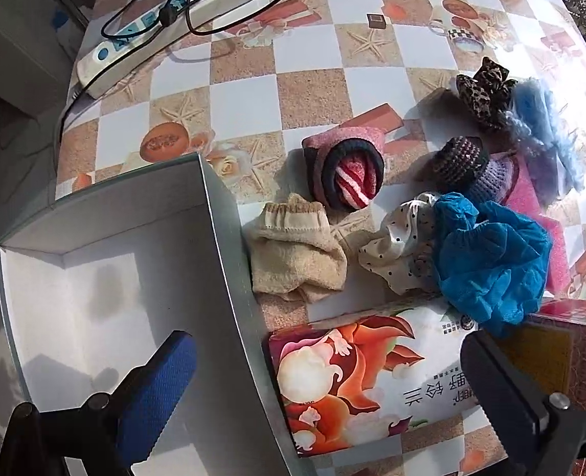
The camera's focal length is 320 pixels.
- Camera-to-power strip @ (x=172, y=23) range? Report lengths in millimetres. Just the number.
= 247
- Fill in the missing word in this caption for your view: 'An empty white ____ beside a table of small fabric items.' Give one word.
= Bin
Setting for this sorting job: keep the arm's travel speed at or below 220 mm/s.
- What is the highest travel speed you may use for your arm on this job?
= 220 mm/s
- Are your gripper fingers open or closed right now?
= Open, fingers wide apart
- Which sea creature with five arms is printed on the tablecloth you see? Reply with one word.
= Starfish
